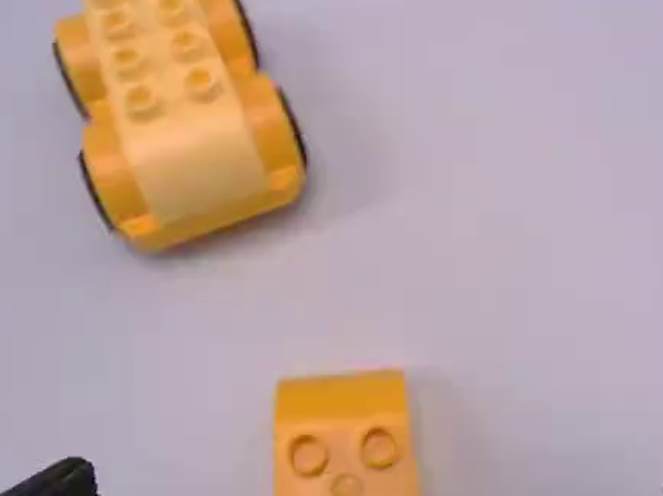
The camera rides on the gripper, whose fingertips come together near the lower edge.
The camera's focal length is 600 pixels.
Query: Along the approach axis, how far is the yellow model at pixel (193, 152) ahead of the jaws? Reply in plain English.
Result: To be level with the yellow model at pixel (193, 152), the gripper must still advance 8.4 centimetres.
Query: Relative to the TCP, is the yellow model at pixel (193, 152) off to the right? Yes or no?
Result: no
